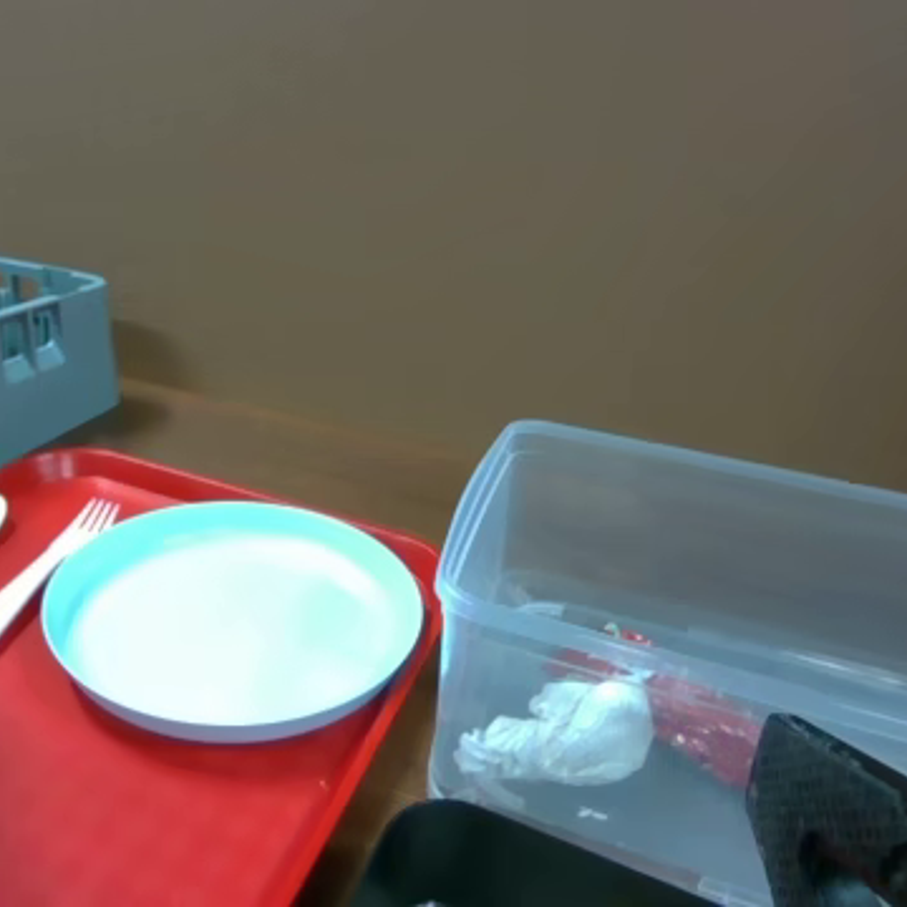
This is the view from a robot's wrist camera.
Does the end effector need a leftward or rightward shift to align with the red serving tray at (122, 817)?
That's left.
Is 45 cm more than the distance from the fingertips to the plate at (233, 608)?
Yes
Tell me whether the jaws would still fall short of the red serving tray once pushed 30 cm along their axis.
No
Please tell me if, in the camera image, the end effector must shift up or down to be aimed at the red serving tray.
Down, as the camera sees it.
